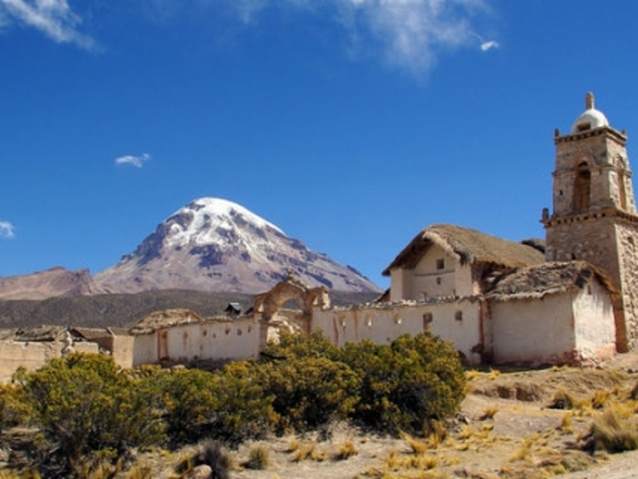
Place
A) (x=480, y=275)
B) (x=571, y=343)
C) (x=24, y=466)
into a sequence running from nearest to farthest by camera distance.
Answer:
(x=24, y=466), (x=571, y=343), (x=480, y=275)

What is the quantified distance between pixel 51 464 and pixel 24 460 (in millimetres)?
610

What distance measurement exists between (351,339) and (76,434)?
14824 mm

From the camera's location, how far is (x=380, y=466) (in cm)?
1299

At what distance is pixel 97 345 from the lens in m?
29.9

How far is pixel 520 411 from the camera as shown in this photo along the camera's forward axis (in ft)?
56.1

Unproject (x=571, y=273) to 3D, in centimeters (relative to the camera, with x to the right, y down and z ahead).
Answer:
(721, 98, 2222)

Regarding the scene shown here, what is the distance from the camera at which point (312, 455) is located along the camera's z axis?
1360 centimetres

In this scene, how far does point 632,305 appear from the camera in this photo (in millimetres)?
25587

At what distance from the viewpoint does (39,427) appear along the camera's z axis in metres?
14.3

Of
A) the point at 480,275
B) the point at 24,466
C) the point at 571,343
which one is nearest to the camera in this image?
the point at 24,466

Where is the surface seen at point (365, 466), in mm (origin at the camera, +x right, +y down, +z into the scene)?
(797, 3871, 13092)

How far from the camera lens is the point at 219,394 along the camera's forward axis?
14.5m

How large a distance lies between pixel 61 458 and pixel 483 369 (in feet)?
43.1

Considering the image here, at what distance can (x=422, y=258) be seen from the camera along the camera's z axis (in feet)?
101

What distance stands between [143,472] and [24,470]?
2.02 metres

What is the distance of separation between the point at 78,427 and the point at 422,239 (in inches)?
764

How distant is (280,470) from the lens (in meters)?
12.9

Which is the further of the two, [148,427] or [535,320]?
[535,320]

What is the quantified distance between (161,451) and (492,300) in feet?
42.3

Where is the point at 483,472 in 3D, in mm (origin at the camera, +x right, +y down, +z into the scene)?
(2614, 3702, 12288)

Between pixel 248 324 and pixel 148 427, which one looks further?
pixel 248 324

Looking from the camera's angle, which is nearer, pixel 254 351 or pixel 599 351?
pixel 599 351
